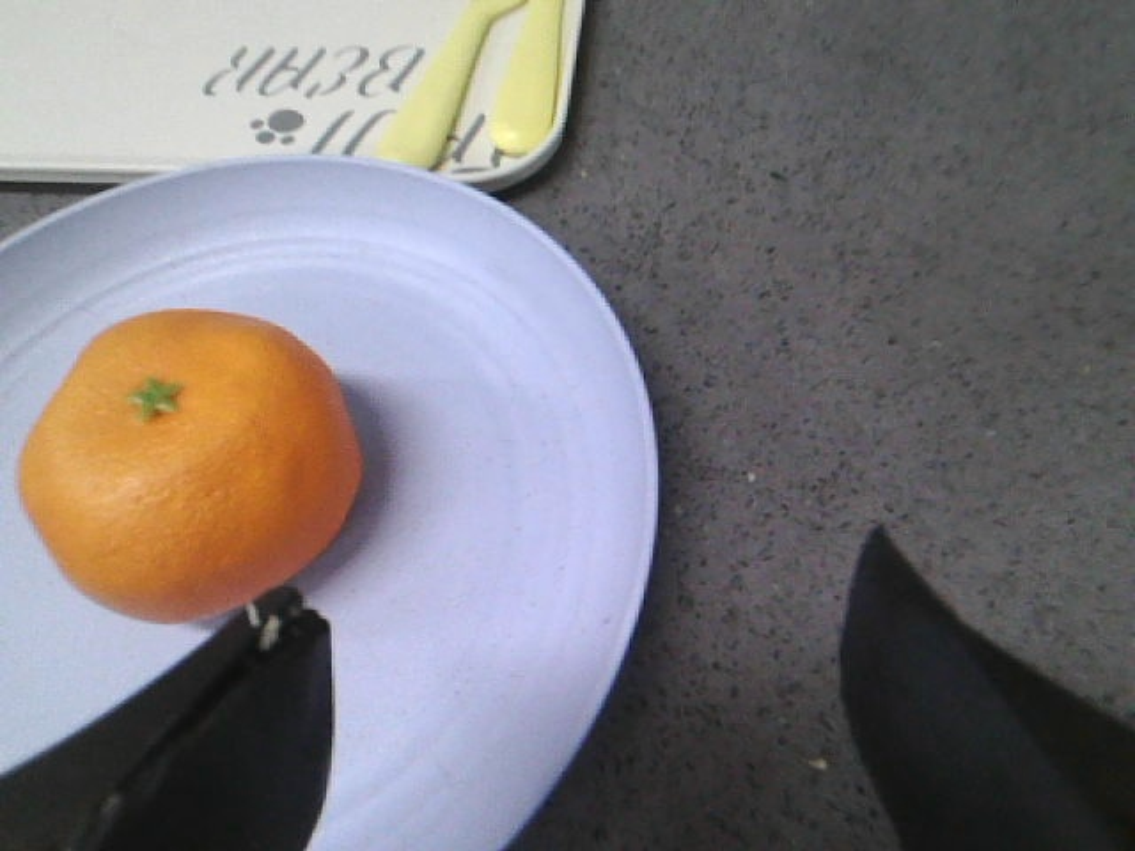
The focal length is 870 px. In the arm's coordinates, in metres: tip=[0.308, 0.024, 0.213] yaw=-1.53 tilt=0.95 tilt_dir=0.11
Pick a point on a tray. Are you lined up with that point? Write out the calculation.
Tray: pixel (105, 91)
Spot straight below the gripper: (626, 791)
Error right in the image ~ -0.188 m
Error up in the image ~ 0.253 m
Image right, in the arm's axes = (cos(yaw), sin(yaw)) = (cos(-1.53), sin(-1.53)) = (0.041, -0.999)
Image up, in the arm's axes = (-sin(yaw), cos(yaw)) = (0.999, 0.041)
Move = error right * image right + error up * image up = -0.188 * (0.041, -0.999) + 0.253 * (0.999, 0.041) = (0.245, 0.198) m
Target = tip + move = (0.308, 0.024) + (0.245, 0.198) = (0.553, 0.222) m
Distance to move = sqrt(0.245**2 + 0.198**2) = 0.315 m
Lined up (within 0.02 m)? 0.315 >= 0.02, so no
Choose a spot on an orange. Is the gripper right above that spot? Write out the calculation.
Orange: pixel (187, 461)
Spot straight below the gripper: (626, 791)
Error right in the image ~ -0.084 m
Error up in the image ~ 0.052 m
Image right, in the arm's axes = (cos(yaw), sin(yaw)) = (cos(-1.53), sin(-1.53)) = (0.041, -0.999)
Image up, in the arm's axes = (-sin(yaw), cos(yaw)) = (0.999, 0.041)
Move = error right * image right + error up * image up = -0.084 * (0.041, -0.999) + 0.052 * (0.999, 0.041) = (0.049, 0.086) m
Target = tip + move = (0.308, 0.024) + (0.049, 0.086) = (0.357, 0.110) m
Distance to move = sqrt(0.049**2 + 0.086**2) = 0.099 m
Lined up (within 0.02 m)? 0.099 >= 0.02, so no
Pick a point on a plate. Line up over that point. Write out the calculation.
Plate: pixel (515, 515)
Spot straight below the gripper: (626, 791)
Error right in the image ~ -0.025 m
Error up in the image ~ 0.066 m
Image right, in the arm's axes = (cos(yaw), sin(yaw)) = (cos(-1.53), sin(-1.53)) = (0.041, -0.999)
Image up, in the arm's axes = (-sin(yaw), cos(yaw)) = (0.999, 0.041)
Move = error right * image right + error up * image up = -0.025 * (0.041, -0.999) + 0.066 * (0.999, 0.041) = (0.065, 0.028) m
Target = tip + move = (0.308, 0.024) + (0.065, 0.028) = (0.373, 0.052) m
Distance to move = sqrt(0.065**2 + 0.028**2) = 0.071 m
Lined up before the move (within 0.02 m)? 0.071 >= 0.02, so no
